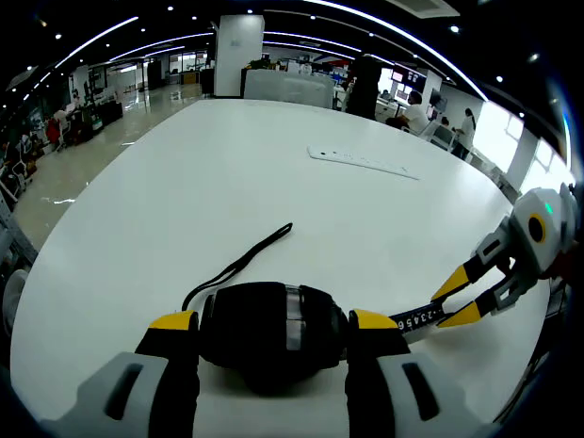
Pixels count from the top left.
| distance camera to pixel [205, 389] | 4.1 inches. |
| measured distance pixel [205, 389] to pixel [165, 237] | 6.9 inches. |
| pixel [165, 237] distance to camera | 8.1 inches. |
